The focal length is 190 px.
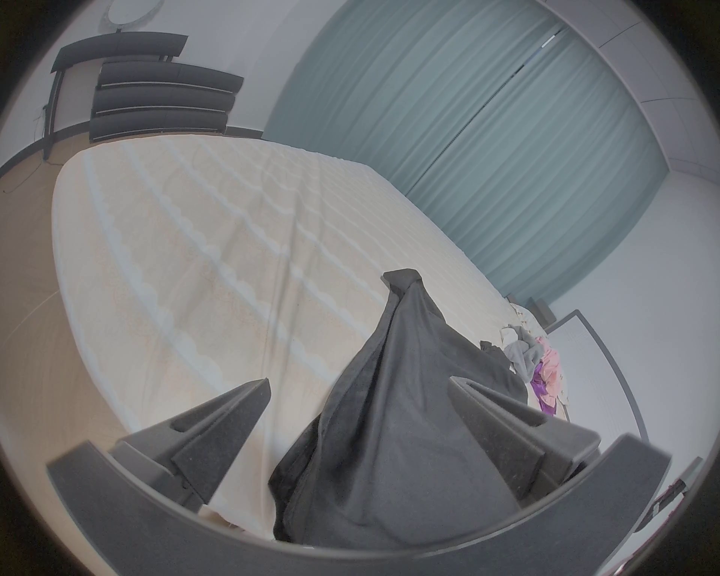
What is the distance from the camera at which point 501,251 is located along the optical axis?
1402 millimetres

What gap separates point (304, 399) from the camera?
0.485ft

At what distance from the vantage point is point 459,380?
0.262 feet

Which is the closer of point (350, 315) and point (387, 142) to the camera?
point (350, 315)

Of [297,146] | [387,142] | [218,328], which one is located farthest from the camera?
[297,146]

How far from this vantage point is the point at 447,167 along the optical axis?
1268 mm

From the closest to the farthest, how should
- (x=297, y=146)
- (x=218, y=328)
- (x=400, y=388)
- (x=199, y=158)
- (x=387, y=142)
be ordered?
(x=218, y=328)
(x=400, y=388)
(x=199, y=158)
(x=387, y=142)
(x=297, y=146)

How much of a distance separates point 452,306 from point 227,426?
50.4 centimetres

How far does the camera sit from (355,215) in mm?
456

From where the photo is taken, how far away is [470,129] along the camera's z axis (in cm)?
106.7

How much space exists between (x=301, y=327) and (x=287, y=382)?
0.188 feet

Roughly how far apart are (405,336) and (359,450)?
157mm

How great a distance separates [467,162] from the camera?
1.19 m

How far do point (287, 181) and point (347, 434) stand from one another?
0.44 m

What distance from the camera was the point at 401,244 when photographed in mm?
512

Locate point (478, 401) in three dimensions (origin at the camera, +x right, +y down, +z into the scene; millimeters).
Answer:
(46, 44, 61)

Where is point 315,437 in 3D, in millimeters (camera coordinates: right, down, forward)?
(-35, 118, 128)

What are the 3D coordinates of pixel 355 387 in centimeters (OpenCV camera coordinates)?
(-0.4, 9.8, 17.8)

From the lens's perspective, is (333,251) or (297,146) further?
(297,146)

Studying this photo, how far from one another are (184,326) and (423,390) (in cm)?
26.7

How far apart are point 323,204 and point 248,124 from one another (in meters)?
2.04

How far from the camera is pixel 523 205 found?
3.832 ft

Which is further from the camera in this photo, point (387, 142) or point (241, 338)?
point (387, 142)
